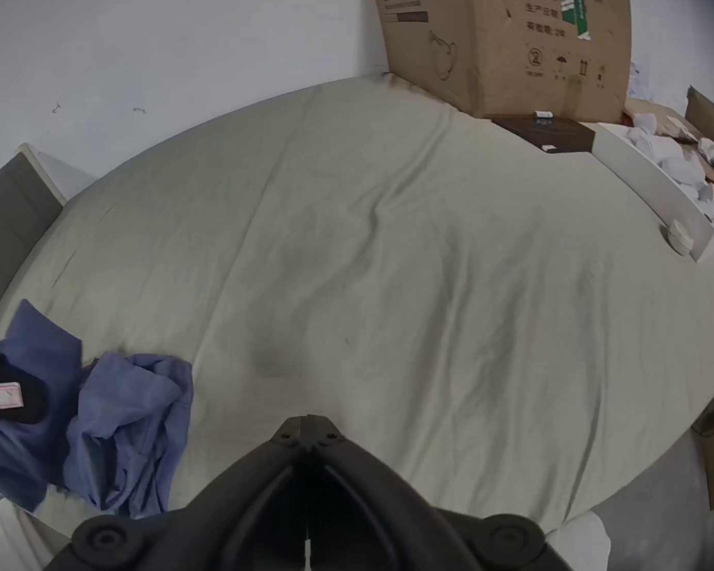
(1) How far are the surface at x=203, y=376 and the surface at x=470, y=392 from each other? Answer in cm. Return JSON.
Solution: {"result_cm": 22.1}
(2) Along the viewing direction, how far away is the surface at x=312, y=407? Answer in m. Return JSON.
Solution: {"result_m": 0.202}
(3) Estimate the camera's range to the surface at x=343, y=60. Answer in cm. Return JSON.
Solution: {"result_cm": 85.4}
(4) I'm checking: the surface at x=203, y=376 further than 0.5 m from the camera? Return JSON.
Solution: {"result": false}
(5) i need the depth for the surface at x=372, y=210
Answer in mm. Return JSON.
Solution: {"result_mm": 338}
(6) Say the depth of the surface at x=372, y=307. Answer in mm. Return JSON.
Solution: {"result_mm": 252}
